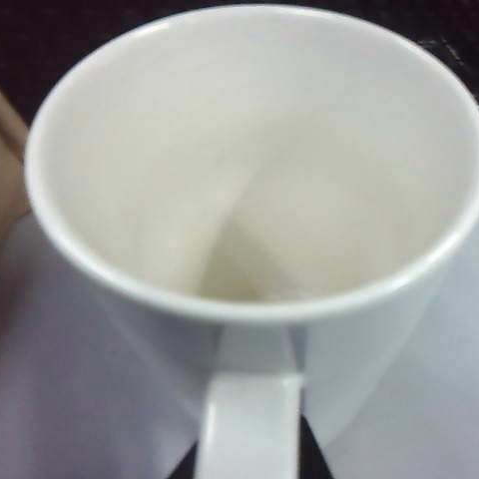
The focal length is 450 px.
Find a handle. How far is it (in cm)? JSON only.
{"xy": [247, 420], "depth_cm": 8.2}
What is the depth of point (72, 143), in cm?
9.4
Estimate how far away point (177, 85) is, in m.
0.116
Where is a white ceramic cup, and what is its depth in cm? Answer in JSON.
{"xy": [255, 159], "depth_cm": 14.3}
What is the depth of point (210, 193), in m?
0.144
